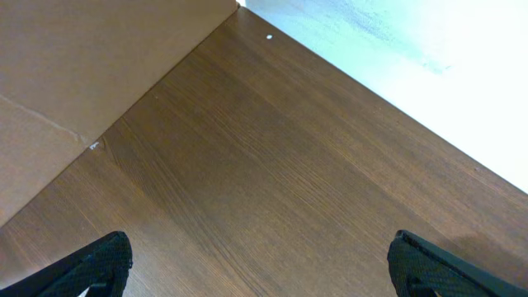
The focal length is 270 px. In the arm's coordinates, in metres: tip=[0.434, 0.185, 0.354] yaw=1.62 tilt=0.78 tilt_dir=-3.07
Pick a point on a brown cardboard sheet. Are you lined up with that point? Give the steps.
Brown cardboard sheet: at (88, 50)
Spot straight below the gripper: (269, 241)
Error right in the picture: about -0.267 m
Error up in the picture: about 0.262 m
Picture right, in the arm's axes = (cos(yaw), sin(yaw)) = (cos(1.62), sin(1.62)) = (-0.049, 0.999)
Picture up, in the arm's axes = (-sin(yaw), cos(yaw)) = (-0.999, -0.049)
Move = error right * picture right + error up * picture up = -0.267 * (-0.049, 0.999) + 0.262 * (-0.999, -0.049) = (-0.249, -0.280) m
Target = tip + move = (0.434, 0.185) + (-0.249, -0.280) = (0.185, -0.095) m
Length of the move = sqrt((-0.249)^2 + (-0.280)^2) = 0.375 m
Lined up (within 0.02 m)? 0.375 >= 0.02, so no
